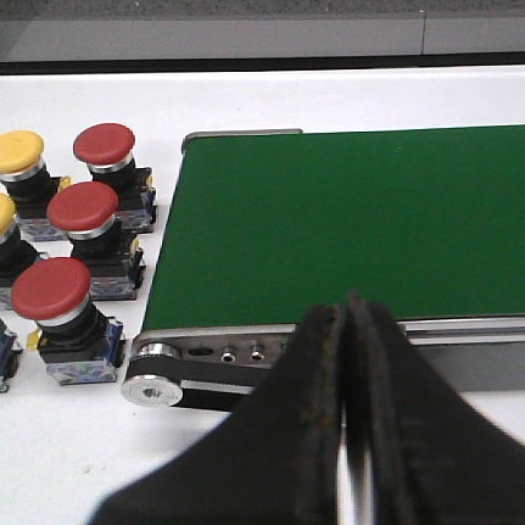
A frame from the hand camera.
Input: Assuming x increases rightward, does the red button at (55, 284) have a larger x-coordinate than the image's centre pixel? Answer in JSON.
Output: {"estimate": "no"}
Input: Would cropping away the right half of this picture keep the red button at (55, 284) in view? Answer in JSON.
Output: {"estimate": "yes"}
